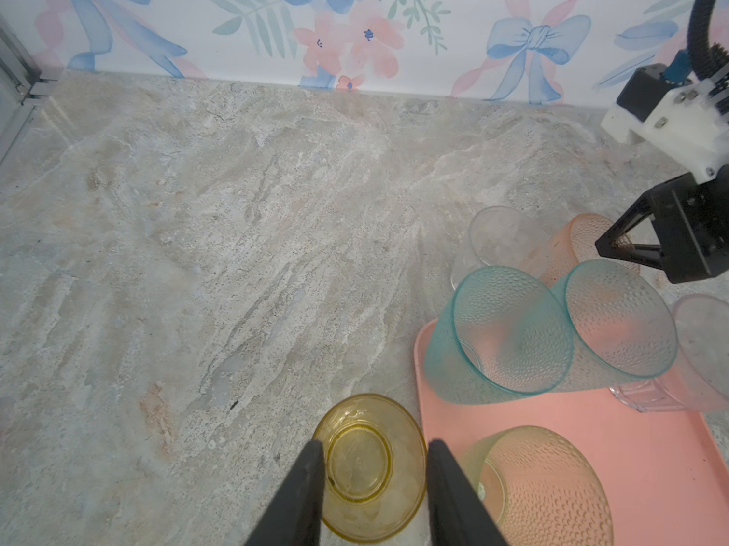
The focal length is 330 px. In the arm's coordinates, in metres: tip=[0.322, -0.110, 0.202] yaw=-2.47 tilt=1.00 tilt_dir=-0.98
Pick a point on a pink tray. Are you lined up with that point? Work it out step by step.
Pink tray: at (677, 505)
Going straight down, the gripper lands at: (346, 469)
Offset right in the picture ≈ 0.283 m
Offset up in the picture ≈ -0.027 m
Picture right, in the arm's axes = (cos(yaw), sin(yaw)) = (cos(-2.47), sin(-2.47)) = (-0.783, -0.622)
Picture up, in the arm's axes = (-sin(yaw), cos(yaw)) = (0.622, -0.783)
Move = offset right * picture right + offset up * picture up = 0.283 * (-0.783, -0.622) + (-0.027) * (0.622, -0.783) = (-0.238, -0.155) m
Goal = tip + move = (0.322, -0.110) + (-0.238, -0.155) = (0.084, -0.265) m
Length of the move = sqrt((-0.238)^2 + (-0.155)^2) = 0.284 m
Lined up (within 0.02 m)? 0.284 >= 0.02, so no
